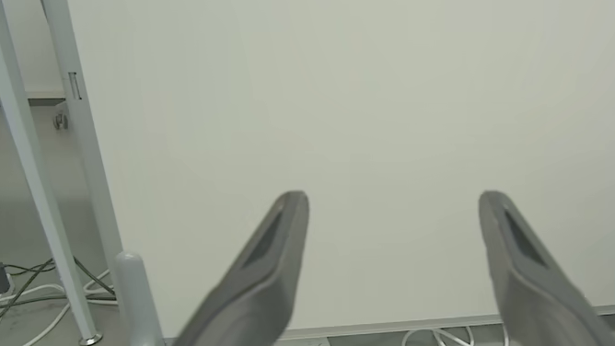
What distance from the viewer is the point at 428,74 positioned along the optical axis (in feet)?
1.950

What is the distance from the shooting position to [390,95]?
2.000 ft

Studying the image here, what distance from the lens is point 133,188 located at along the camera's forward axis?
69.9cm

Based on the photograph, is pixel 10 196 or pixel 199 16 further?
pixel 10 196

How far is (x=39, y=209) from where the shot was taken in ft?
2.845

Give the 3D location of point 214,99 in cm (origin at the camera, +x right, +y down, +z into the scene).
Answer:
(-11.9, -9.8, 63.8)

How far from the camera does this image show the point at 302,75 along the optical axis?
0.613 metres

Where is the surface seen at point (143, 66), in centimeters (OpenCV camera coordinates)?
(-20.6, -13.7, 63.2)

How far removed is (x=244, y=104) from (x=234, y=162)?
86 millimetres

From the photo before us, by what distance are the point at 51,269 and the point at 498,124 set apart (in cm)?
107.0

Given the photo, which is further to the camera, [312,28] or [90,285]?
[90,285]

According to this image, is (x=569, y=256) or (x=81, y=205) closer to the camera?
(x=569, y=256)

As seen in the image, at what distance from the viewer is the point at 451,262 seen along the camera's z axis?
699 millimetres

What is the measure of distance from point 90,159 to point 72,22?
0.593 feet

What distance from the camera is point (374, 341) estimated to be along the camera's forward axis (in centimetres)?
82.3

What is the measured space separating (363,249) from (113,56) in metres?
0.431

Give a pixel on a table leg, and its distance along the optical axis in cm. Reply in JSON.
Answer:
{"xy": [17, 122], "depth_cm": 81.8}

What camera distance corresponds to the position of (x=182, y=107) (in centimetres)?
64.7
